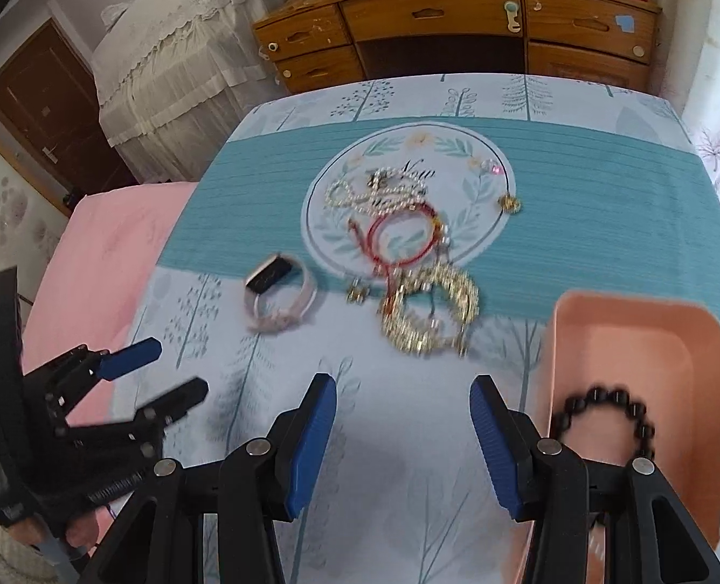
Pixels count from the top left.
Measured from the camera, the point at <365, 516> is 19.6 centimeters away.
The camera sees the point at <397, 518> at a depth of 18.7 centimeters.
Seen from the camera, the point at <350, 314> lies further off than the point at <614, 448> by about 11.4 centimeters.
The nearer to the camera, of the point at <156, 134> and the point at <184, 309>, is the point at <184, 309>.
